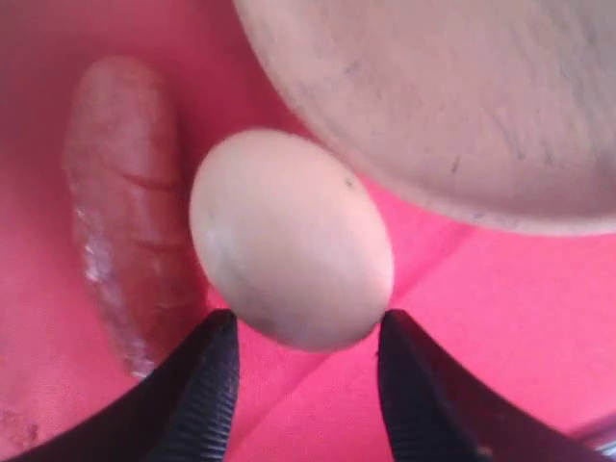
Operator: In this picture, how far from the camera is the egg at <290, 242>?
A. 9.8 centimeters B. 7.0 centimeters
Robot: A
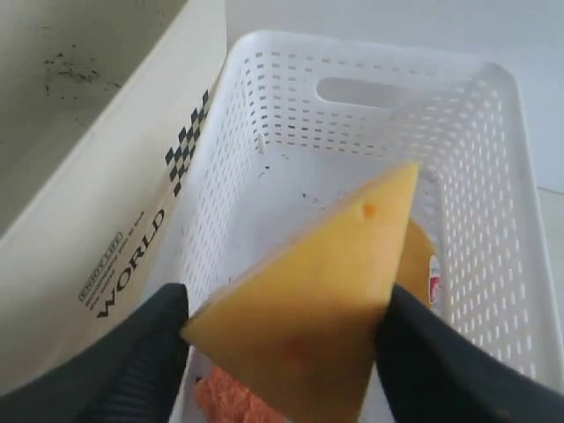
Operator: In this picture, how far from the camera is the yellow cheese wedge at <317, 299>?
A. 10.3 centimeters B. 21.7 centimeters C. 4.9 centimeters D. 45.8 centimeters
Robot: A
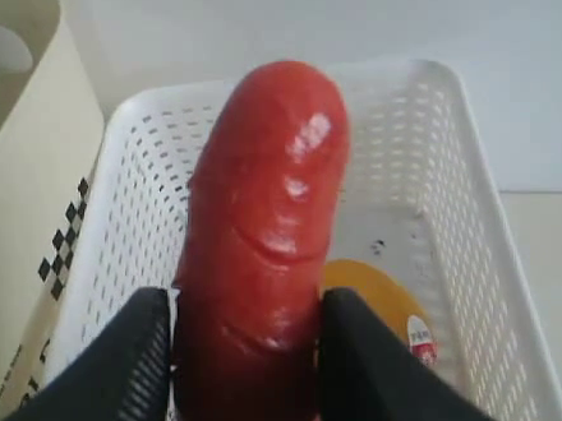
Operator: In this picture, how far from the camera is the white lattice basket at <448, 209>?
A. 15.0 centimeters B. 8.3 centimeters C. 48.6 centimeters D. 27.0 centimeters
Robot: D
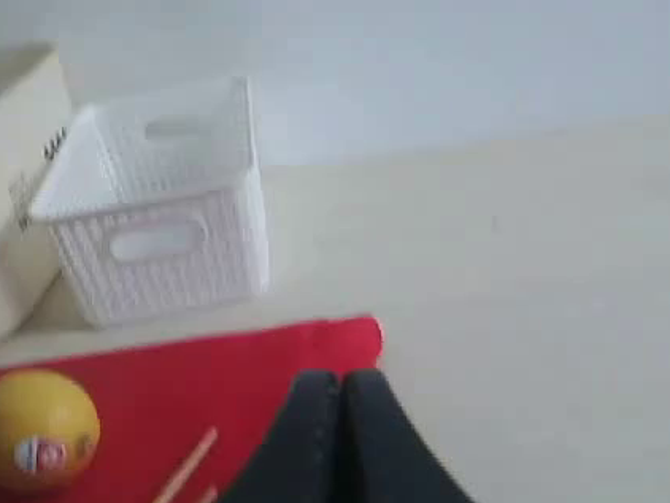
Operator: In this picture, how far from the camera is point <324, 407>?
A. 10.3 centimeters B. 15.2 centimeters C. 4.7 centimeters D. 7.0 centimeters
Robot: A
